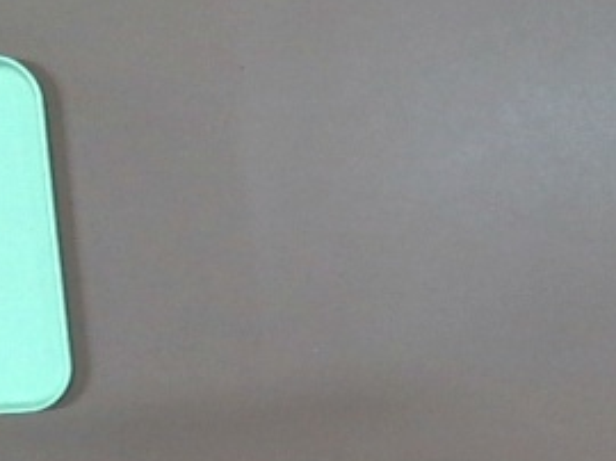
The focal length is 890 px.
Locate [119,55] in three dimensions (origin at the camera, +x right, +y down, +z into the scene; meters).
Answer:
(-0.136, -0.126, 0.691)

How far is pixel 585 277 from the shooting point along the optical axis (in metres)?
0.645

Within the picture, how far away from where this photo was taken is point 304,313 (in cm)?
67.2

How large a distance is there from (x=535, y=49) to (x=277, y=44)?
189 millimetres

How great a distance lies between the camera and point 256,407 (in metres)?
0.676

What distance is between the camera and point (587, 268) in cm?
64.5

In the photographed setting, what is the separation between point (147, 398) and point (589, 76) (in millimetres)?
411

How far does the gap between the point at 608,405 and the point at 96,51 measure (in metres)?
0.465

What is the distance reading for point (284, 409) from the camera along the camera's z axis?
673 mm

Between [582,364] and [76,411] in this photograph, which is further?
[76,411]

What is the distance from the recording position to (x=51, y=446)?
69.6 centimetres

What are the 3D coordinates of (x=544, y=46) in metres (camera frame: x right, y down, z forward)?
(0.173, -0.134, 0.651)

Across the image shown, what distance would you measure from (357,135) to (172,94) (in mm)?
140

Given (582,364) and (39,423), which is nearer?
(582,364)

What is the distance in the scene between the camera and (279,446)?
67.4 cm

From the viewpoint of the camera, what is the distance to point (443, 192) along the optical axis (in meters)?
0.660

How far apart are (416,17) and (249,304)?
0.245 m

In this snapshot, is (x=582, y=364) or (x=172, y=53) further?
(x=172, y=53)

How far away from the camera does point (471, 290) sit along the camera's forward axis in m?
0.656

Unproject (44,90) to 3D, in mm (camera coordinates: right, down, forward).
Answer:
(-193, -101, 698)

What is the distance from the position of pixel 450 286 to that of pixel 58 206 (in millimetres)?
302
